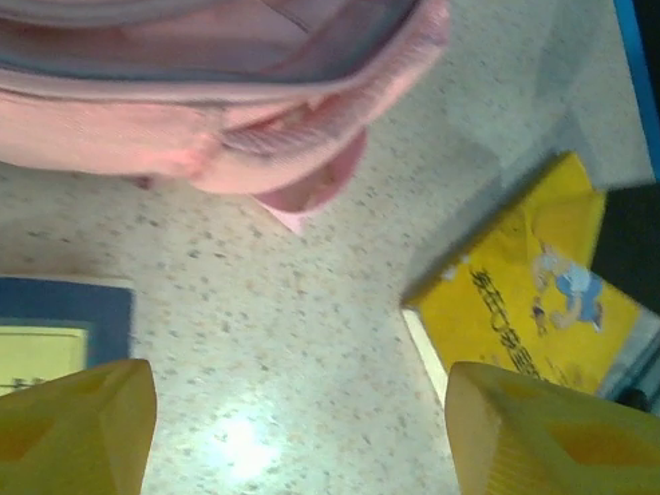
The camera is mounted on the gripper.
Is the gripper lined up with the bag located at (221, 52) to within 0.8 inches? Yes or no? no
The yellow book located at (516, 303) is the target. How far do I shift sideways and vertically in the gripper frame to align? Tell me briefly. Move 5.3 inches right and 5.2 inches down.
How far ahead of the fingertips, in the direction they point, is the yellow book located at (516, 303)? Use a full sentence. For the fingertips to be even with the yellow book located at (516, 303), the arm must advance 7.6 inches.
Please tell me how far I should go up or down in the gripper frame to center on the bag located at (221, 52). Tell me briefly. The gripper should go 1.5 inches up.
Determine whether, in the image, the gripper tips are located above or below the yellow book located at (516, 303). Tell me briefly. In the image, the gripper tips are below the yellow book located at (516, 303).
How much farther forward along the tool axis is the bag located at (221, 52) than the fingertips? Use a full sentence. In the gripper's forward direction, the gap from the tips to the bag located at (221, 52) measures 4.3 inches.
